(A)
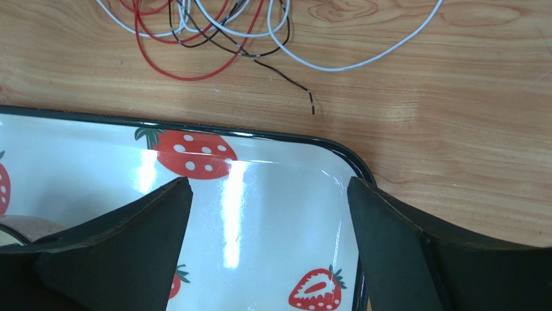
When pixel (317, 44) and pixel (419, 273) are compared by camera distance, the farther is pixel (317, 44).
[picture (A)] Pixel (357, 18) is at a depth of 7.9 in.
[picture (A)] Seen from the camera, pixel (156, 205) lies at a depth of 4.1 in.
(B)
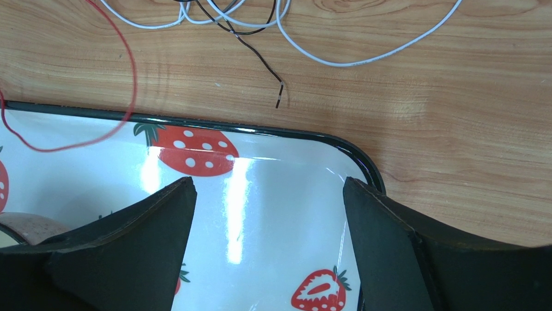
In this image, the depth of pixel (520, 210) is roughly 7.2 in.
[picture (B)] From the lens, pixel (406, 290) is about 3.2 in away.
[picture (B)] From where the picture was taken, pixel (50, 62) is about 9.4 in away.
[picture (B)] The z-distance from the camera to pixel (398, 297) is 3.4 in.
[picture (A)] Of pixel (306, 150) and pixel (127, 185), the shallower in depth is pixel (306, 150).
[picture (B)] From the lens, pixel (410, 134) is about 7.5 in away.
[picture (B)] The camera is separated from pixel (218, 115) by 8.4 in.
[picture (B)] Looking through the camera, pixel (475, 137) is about 7.3 in away.
